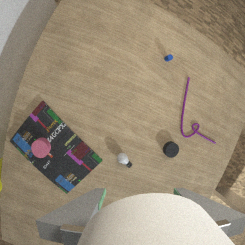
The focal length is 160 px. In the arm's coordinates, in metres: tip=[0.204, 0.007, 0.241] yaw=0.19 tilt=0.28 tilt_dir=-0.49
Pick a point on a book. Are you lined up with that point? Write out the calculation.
Book: at (63, 151)
Going straight down, the gripper lands at: (109, 127)
Offset right in the picture ≈ -0.129 m
Offset up in the picture ≈ -0.062 m
Picture right, in the arm's axes = (cos(yaw), sin(yaw)) = (cos(0.19), sin(0.19)) = (0.982, 0.189)
Picture up, in the arm's axes = (-sin(yaw), cos(yaw)) = (-0.189, 0.982)
Move = offset right · picture right + offset up · picture up = -0.129 · (0.982, 0.189) + (-0.062) · (-0.189, 0.982) = (-0.115, -0.085) m
New position = tip + move = (0.204, 0.007) + (-0.115, -0.085) = (0.089, -0.078) m
Length of the move = √((-0.115)² + (-0.085)²) = 0.143 m
Lined up (within 0.02 m)? 0.143 ≥ 0.02, so no
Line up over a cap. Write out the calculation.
Cap: at (40, 147)
Going straight down, the gripper lands at: (109, 127)
Offset right in the picture ≈ -0.184 m
Offset up in the picture ≈ -0.041 m
Picture right, in the arm's axes = (cos(yaw), sin(yaw)) = (cos(0.19), sin(0.19)) = (0.982, 0.189)
Picture up, in the arm's axes = (-sin(yaw), cos(yaw)) = (-0.189, 0.982)
Move = offset right · picture right + offset up · picture up = -0.184 · (0.982, 0.189) + (-0.041) · (-0.189, 0.982) = (-0.173, -0.075) m
New position = tip + move = (0.204, 0.007) + (-0.173, -0.075) = (0.031, -0.068) m
Length of the move = √((-0.173)² + (-0.075)²) = 0.189 m
Lined up before the move (within 0.02 m)? 0.189 ≥ 0.02, so no
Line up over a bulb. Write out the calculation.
Bulb: at (124, 160)
Going straight down, the gripper lands at: (109, 127)
Offset right in the picture ≈ 0.037 m
Offset up in the picture ≈ -0.085 m
Picture right, in the arm's axes = (cos(yaw), sin(yaw)) = (cos(0.19), sin(0.19)) = (0.982, 0.189)
Picture up, in the arm's axes = (-sin(yaw), cos(yaw)) = (-0.189, 0.982)
Move = offset right · picture right + offset up · picture up = 0.037 · (0.982, 0.189) + (-0.085) · (-0.189, 0.982) = (0.052, -0.076) m
New position = tip + move = (0.204, 0.007) + (0.052, -0.076) = (0.256, -0.069) m
Length of the move = √(0.052² + (-0.076)²) = 0.092 m
Lined up before the move (within 0.02 m)? 0.092 ≥ 0.02, so no
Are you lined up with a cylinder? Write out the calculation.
Cylinder: at (171, 149)
Going straight down, the gripper lands at: (109, 127)
Offset right in the picture ≈ 0.182 m
Offset up in the picture ≈ -0.067 m
Picture right, in the arm's axes = (cos(yaw), sin(yaw)) = (cos(0.19), sin(0.19)) = (0.982, 0.189)
Picture up, in the arm's axes = (-sin(yaw), cos(yaw)) = (-0.189, 0.982)
Move = offset right · picture right + offset up · picture up = 0.182 · (0.982, 0.189) + (-0.067) · (-0.189, 0.982) = (0.191, -0.031) m
New position = tip + move = (0.204, 0.007) + (0.191, -0.031) = (0.395, -0.024) m
Length of the move = √(0.191² + (-0.031)²) = 0.193 m
Lined up (within 0.02 m)? 0.193 ≥ 0.02, so no
